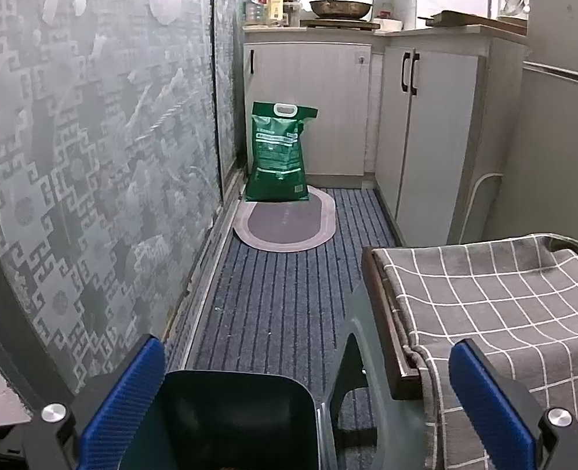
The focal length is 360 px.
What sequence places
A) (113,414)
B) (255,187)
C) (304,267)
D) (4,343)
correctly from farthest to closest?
(255,187)
(304,267)
(4,343)
(113,414)

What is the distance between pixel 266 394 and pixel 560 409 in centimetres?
42.9

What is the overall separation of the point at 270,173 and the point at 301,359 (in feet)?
2.849

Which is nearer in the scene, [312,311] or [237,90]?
[312,311]

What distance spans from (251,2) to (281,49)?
0.254m

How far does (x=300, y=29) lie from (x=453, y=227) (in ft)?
3.454

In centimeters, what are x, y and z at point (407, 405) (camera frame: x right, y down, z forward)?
(8.9, 12.9, 23.7)

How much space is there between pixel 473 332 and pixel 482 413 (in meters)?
0.223

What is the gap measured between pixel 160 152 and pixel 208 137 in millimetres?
359

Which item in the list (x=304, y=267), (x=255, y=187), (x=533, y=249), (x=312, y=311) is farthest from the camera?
(x=255, y=187)

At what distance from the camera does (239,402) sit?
45.3cm

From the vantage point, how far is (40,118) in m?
0.296

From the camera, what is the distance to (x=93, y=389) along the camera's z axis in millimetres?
77

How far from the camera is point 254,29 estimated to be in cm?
130.8

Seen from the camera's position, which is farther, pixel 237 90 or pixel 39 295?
pixel 237 90

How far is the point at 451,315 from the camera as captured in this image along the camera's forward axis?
294mm

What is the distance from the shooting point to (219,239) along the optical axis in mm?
1118

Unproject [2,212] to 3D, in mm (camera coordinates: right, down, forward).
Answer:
(-268, -21, 251)

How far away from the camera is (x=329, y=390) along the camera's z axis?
1.614 feet

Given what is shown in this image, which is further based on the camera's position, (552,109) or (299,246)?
(299,246)

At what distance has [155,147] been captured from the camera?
623 millimetres

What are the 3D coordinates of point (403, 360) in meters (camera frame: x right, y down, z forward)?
(0.083, 0.091, 0.240)

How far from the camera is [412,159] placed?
1.029 m
